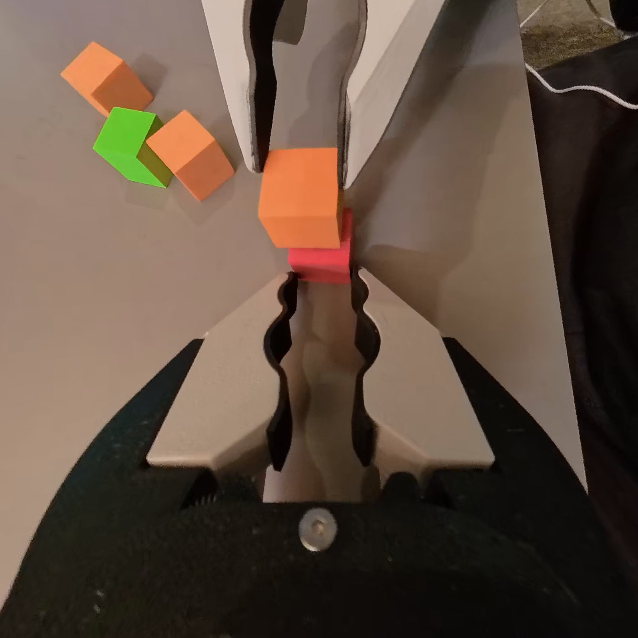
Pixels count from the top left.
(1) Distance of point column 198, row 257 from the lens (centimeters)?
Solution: Approximately 16.7 centimeters.
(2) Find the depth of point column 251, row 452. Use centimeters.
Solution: Approximately 6.8 centimeters.
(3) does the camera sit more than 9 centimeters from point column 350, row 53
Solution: Yes.
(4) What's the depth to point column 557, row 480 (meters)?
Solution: Approximately 0.061 meters.
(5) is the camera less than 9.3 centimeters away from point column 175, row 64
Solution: No.
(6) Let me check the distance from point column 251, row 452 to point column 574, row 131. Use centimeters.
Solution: Approximately 26.6 centimeters.
